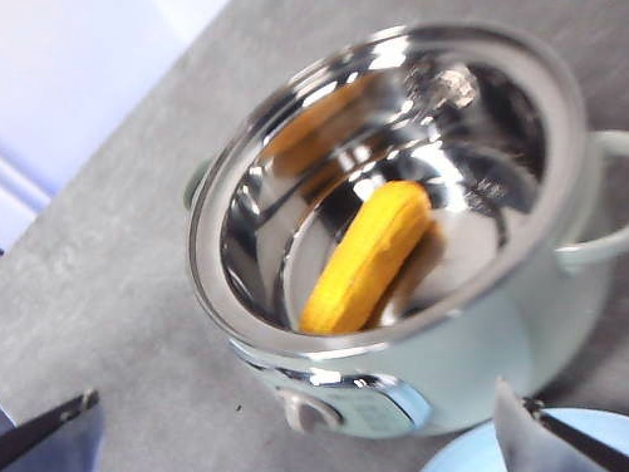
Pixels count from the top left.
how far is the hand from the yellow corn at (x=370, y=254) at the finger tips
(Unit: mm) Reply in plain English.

The straight-line distance between the gripper tips and the yellow corn at (x=370, y=254) is 235 millimetres.

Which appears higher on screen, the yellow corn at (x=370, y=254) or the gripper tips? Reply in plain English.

In the shot, the yellow corn at (x=370, y=254) appears higher than the gripper tips.

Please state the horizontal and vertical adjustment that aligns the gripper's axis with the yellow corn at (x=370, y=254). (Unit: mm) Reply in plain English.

In gripper coordinates, pointing the fingers straight at the yellow corn at (x=370, y=254) calls for a shift of 43 millimetres to the right and 32 millimetres down.

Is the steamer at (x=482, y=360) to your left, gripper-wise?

no

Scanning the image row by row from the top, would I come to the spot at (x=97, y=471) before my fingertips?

No.

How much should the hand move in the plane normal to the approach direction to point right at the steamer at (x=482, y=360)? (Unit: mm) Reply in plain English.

The in-plane displacement from the gripper axis to the steamer at (x=482, y=360) amounts to 89 millimetres to the right and 59 millimetres down.

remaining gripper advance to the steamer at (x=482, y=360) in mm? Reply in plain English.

Along the tool axis, the steamer at (x=482, y=360) sits beyond the tool tip by 135 millimetres.

